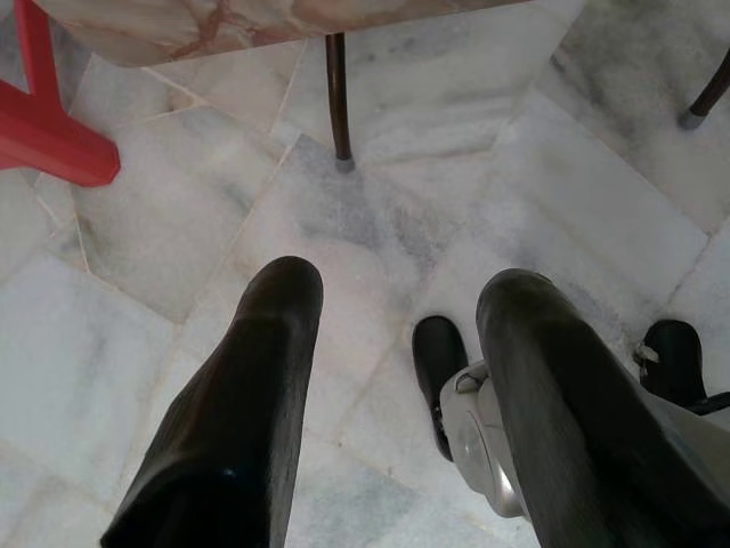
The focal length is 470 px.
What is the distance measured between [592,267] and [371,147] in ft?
1.142

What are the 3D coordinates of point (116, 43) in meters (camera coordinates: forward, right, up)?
(0.398, -0.214, 0.197)

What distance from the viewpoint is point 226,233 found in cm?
67.0

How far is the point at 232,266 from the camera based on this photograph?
666 millimetres

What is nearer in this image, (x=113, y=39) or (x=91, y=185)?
(x=113, y=39)

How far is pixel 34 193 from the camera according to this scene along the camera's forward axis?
2.305 feet

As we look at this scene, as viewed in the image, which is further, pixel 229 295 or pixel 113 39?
pixel 229 295

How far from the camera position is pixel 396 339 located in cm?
64.2

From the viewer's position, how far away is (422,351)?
615 mm

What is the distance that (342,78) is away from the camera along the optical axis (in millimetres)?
525

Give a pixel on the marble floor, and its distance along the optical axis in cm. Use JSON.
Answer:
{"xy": [512, 148], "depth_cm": 64.5}

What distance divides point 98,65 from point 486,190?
0.609 metres

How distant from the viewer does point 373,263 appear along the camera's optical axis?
651mm

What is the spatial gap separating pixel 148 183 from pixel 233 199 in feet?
0.434

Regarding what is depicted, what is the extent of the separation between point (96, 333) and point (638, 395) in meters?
0.756

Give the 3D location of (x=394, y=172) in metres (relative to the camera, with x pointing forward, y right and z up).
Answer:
(0.655, 0.039, 0.140)

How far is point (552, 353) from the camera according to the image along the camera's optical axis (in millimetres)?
72
